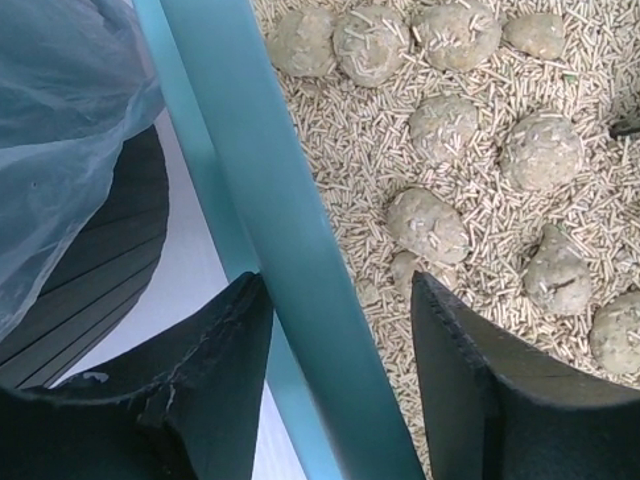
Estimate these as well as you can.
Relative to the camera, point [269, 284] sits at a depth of 0.11 m.
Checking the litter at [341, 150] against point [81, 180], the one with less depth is point [81, 180].
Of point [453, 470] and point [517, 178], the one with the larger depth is point [517, 178].
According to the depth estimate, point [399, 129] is 0.22 m from the camera.
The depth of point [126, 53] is 0.18 m.
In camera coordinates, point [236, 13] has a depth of 0.10 m.
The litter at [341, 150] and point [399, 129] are 0.03 m apart.
